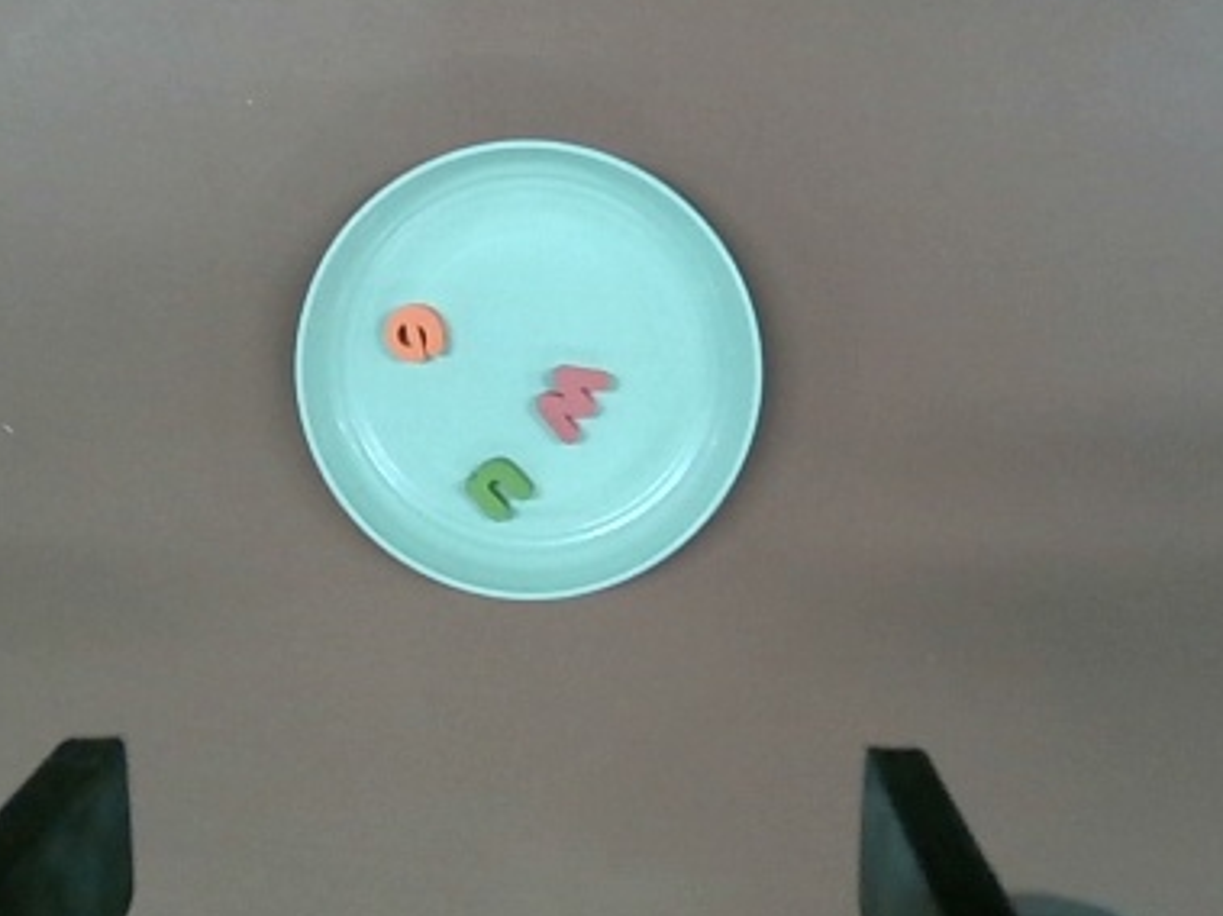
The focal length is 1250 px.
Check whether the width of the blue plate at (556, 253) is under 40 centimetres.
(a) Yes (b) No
a
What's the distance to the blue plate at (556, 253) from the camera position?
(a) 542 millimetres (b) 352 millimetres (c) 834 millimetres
a
